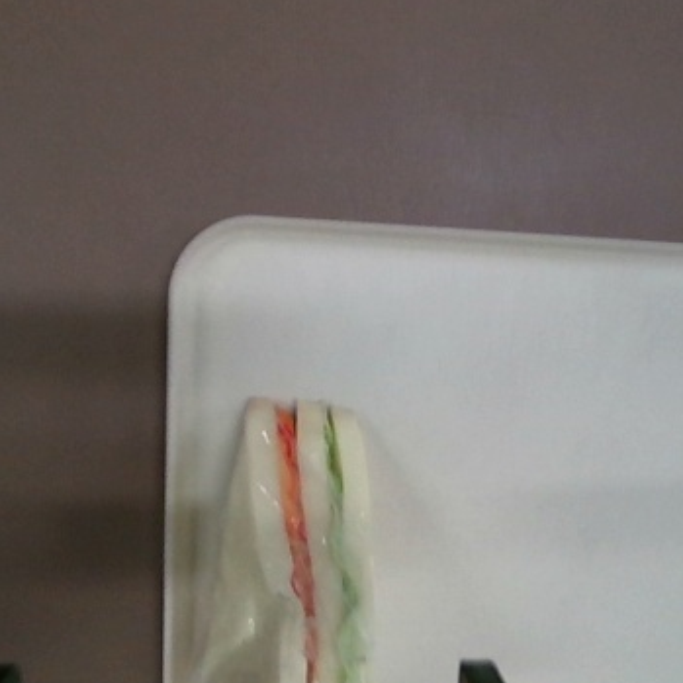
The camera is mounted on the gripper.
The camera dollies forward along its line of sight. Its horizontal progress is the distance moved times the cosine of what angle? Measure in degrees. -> Around 83 degrees
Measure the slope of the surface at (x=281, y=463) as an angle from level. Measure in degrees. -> Around 1 degree
